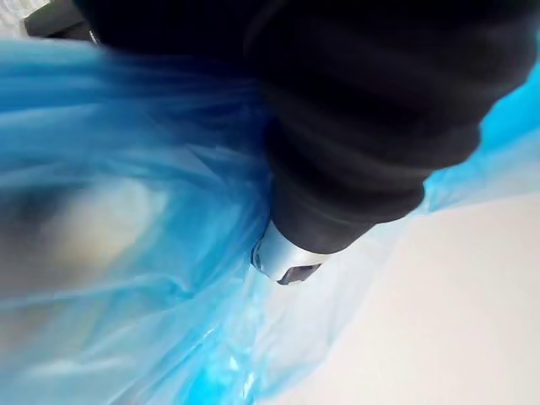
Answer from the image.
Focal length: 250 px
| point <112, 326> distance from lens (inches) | 4.5 |
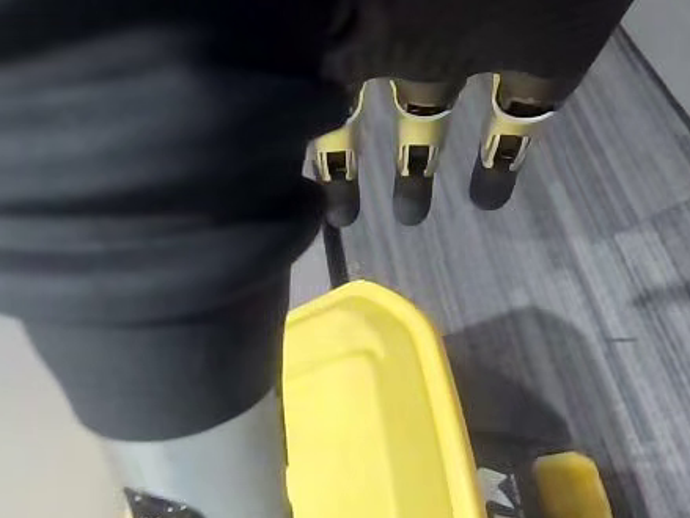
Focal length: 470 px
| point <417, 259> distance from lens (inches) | 34.1 |
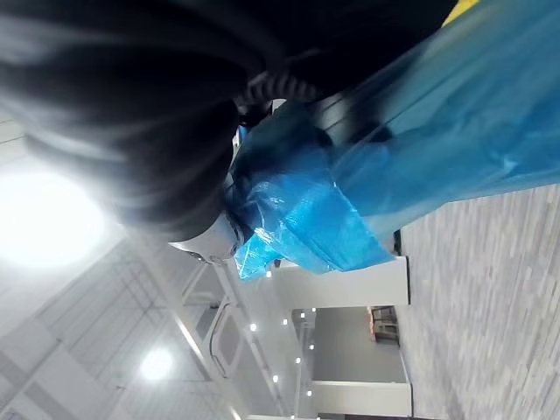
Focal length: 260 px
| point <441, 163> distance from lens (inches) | 5.2 |
